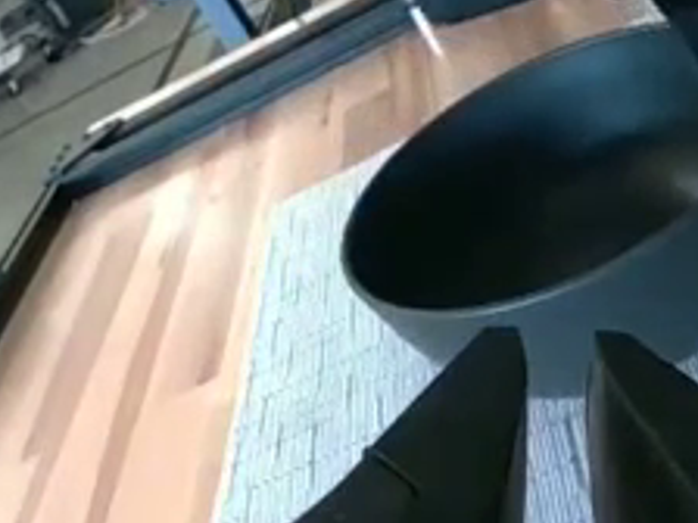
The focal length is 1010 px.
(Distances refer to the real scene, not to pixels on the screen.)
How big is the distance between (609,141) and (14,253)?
486mm

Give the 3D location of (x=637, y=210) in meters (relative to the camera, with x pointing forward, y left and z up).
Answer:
(0.370, -0.109, 0.019)

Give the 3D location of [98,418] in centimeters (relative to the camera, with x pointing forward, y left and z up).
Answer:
(51.5, 12.0, -7.6)

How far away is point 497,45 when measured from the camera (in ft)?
2.055

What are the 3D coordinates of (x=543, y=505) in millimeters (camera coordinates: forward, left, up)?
(307, -60, -74)

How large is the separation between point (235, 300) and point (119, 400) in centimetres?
7.4

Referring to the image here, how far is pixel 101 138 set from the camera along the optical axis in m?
0.864

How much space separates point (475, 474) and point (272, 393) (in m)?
0.376

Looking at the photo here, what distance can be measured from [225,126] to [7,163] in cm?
335.9

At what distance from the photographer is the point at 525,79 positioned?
386 millimetres

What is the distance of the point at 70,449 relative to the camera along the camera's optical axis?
1.665 feet

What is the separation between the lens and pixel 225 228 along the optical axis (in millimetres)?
622

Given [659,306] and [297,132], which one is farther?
[297,132]

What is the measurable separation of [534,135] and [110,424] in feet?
0.827

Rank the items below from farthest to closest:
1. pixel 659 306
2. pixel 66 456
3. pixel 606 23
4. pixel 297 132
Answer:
pixel 297 132, pixel 606 23, pixel 66 456, pixel 659 306

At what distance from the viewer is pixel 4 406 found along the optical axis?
1.936ft

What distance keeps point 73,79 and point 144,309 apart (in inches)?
158.14

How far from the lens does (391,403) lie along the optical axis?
394mm

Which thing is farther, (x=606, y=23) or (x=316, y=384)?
(x=606, y=23)

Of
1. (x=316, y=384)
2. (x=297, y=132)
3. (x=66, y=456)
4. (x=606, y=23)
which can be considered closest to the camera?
(x=316, y=384)

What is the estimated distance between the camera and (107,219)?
2.467ft

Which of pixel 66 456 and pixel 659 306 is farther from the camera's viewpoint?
pixel 66 456

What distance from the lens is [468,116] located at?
38.7 cm
